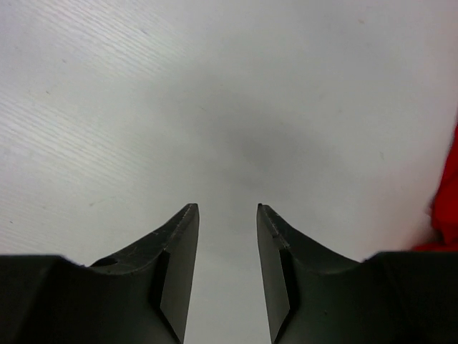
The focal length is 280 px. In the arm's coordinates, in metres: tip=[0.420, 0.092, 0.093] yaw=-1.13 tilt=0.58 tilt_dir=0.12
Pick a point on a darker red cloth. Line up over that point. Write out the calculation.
Darker red cloth: at (444, 207)
Going straight down, the gripper lands at: (205, 162)
Offset right in the picture ≈ 0.237 m
Offset up in the picture ≈ -0.058 m
Picture right, in the arm's axes = (cos(yaw), sin(yaw)) = (cos(-1.13), sin(-1.13)) = (0.427, -0.904)
Picture up, in the arm's axes = (-sin(yaw), cos(yaw)) = (0.904, 0.427)
Move = offset right * picture right + offset up * picture up = 0.237 * (0.427, -0.904) + (-0.058) * (0.904, 0.427) = (0.049, -0.239) m
Goal = tip + move = (0.420, 0.092) + (0.049, -0.239) = (0.469, -0.147) m
Length of the move = sqrt(0.049^2 + (-0.239)^2) = 0.244 m
Lined up before moving (within 0.02 m)? 0.244 >= 0.02, so no
